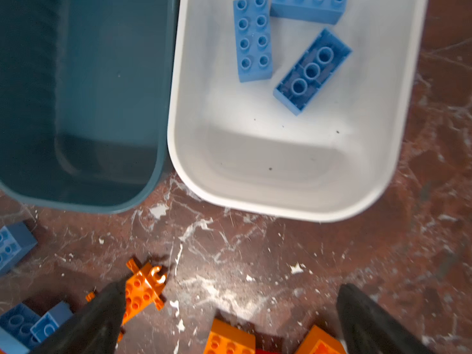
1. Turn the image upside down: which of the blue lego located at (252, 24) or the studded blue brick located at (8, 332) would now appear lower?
the blue lego
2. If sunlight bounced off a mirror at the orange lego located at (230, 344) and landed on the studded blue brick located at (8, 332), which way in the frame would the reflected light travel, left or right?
left
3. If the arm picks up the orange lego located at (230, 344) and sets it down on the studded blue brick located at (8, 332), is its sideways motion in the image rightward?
no
